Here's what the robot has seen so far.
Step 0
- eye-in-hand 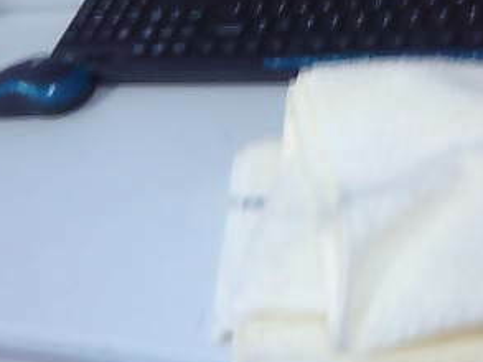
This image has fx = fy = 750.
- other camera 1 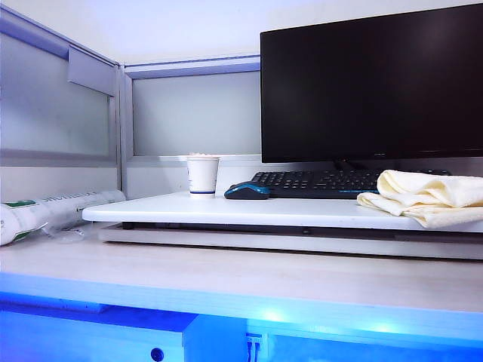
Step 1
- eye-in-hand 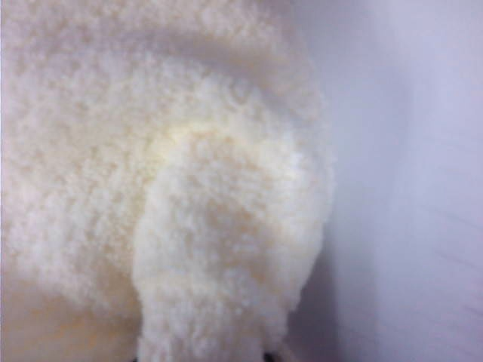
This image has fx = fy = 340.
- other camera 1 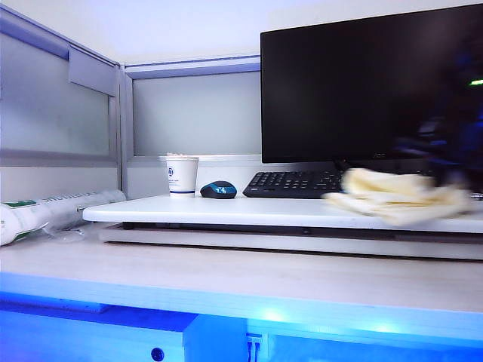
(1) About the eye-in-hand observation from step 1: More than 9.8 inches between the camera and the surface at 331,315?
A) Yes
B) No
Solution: B) No
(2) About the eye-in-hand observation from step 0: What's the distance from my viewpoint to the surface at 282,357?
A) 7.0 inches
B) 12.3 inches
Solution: B) 12.3 inches
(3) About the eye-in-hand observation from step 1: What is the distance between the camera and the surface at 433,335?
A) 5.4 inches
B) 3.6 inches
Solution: A) 5.4 inches
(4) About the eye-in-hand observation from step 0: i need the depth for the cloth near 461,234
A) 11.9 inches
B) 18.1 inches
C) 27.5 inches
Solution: A) 11.9 inches
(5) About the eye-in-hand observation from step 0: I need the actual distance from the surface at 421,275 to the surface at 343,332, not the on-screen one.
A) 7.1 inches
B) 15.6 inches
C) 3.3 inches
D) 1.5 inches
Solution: D) 1.5 inches
